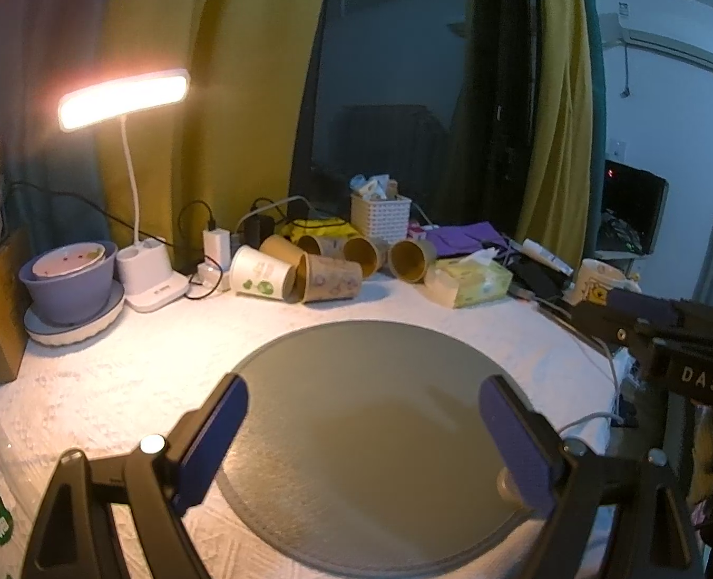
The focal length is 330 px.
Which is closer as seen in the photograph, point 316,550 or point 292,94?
point 316,550

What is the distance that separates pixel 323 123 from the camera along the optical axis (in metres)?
0.651

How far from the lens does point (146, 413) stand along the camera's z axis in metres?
0.240

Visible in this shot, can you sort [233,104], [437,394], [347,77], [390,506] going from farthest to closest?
[347,77]
[233,104]
[437,394]
[390,506]

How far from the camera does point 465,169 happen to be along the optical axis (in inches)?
46.61

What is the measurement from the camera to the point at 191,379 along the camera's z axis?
296 mm

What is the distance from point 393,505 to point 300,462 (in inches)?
3.17

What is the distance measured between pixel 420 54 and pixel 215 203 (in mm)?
769

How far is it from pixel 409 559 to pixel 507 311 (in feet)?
1.348

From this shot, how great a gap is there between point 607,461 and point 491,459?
0.207 meters

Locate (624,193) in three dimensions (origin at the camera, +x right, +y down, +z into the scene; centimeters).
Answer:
(148.7, -54.2, 127.7)

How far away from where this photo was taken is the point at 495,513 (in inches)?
7.20

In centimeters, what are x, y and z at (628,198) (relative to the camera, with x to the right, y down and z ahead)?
(149.3, -50.5, 124.8)

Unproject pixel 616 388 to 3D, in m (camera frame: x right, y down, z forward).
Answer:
(0.340, 0.128, 0.305)

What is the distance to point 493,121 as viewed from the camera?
1.019 m

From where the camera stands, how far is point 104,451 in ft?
0.609

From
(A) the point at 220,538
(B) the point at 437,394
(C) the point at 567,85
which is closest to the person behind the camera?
(A) the point at 220,538

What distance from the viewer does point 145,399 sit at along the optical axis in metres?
0.255

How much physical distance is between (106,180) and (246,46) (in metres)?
0.299

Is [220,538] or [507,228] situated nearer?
[220,538]

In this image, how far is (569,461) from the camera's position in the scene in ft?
0.205

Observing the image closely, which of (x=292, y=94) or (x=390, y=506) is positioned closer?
(x=390, y=506)

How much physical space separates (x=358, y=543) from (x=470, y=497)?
93 millimetres
